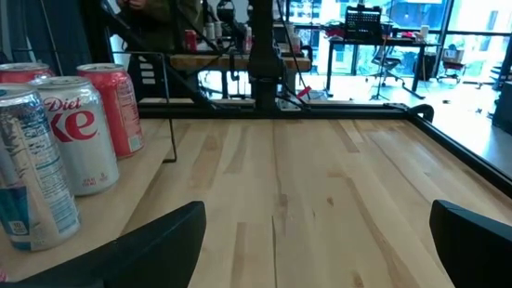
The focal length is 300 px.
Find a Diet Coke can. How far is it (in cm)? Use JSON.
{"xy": [72, 101], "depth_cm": 29.0}
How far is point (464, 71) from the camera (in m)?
4.017
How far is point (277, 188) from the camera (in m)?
0.466
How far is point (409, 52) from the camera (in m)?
3.912
